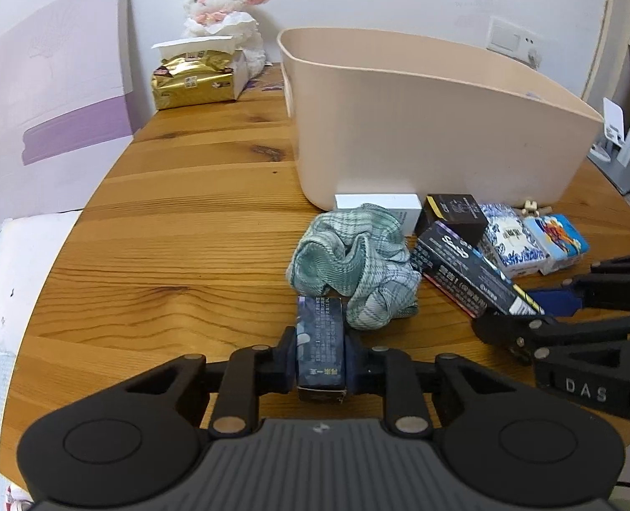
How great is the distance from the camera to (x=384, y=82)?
145 millimetres

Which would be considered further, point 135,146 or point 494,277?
point 135,146

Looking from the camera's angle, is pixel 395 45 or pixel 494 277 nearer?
pixel 494 277

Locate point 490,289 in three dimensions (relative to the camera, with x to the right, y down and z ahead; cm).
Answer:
(10.7, 2.0, 16.8)

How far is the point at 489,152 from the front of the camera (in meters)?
0.185

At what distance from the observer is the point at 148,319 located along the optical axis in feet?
0.588

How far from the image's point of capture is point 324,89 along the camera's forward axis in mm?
155

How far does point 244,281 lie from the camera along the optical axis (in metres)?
0.200

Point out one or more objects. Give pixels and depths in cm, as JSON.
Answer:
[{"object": "beige tub", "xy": [425, 130], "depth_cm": 17.1}, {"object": "worktop", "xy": [187, 238], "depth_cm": 22.6}, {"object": "green plaid scrunchie", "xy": [355, 263], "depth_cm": 16.5}, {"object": "small dark box", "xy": [320, 346], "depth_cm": 12.5}]

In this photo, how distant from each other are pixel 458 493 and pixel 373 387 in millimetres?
58

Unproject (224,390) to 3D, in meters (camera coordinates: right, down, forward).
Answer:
(-0.024, 0.035, 0.074)

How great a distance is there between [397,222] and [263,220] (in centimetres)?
10.3

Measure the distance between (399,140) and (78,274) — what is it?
262mm

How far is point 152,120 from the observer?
1.267 feet

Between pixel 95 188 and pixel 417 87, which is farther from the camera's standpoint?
pixel 95 188

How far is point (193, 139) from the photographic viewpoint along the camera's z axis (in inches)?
13.16

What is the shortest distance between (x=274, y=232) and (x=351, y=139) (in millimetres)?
91

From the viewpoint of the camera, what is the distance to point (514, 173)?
0.204 m
